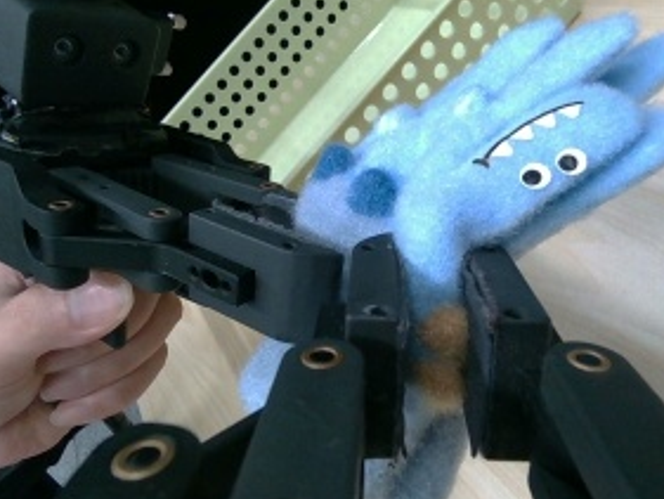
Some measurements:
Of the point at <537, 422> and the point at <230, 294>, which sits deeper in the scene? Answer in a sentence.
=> It's the point at <230, 294>.
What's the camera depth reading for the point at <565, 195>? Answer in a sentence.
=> That's 91 millimeters.
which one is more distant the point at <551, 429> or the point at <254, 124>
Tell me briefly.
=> Probably the point at <254, 124>.
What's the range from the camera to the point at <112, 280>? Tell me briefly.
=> Roughly 152 millimeters.
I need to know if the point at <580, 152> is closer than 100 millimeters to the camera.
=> yes
